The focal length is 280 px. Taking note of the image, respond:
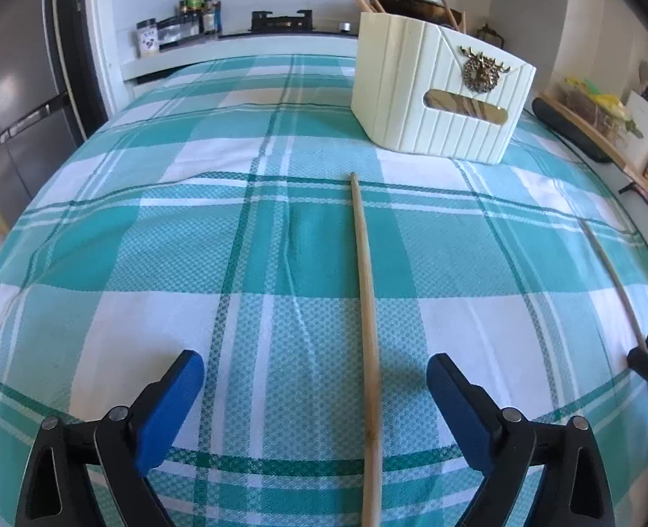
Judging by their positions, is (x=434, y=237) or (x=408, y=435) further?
(x=434, y=237)

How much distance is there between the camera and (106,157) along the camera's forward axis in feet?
0.711

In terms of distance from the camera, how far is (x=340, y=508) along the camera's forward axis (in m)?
0.075

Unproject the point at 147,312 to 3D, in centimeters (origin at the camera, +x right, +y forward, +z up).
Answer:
(-8.9, 12.0, -2.4)

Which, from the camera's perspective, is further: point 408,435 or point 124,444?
point 408,435

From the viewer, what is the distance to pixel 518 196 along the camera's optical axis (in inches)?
8.63

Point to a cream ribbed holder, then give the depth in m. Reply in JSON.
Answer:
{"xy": [438, 95], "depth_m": 0.188}

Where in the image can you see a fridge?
(12, 95)

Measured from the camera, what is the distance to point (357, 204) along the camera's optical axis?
0.179m

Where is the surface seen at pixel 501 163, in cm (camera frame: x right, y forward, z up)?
(20.3, 25.9, 11.6)

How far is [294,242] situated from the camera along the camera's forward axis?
0.512 feet

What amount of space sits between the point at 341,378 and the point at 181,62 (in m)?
0.736

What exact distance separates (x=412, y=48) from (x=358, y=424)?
0.241 meters

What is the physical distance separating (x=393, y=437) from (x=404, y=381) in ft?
0.083

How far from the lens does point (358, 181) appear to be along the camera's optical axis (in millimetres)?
198

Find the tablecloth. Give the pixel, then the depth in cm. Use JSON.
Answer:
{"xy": [134, 258], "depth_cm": 14.0}

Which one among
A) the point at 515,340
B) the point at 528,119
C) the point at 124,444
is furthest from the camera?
the point at 528,119

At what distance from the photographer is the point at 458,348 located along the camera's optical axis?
0.122 m

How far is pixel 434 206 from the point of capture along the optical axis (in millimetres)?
189

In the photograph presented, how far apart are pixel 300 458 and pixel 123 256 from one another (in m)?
0.149
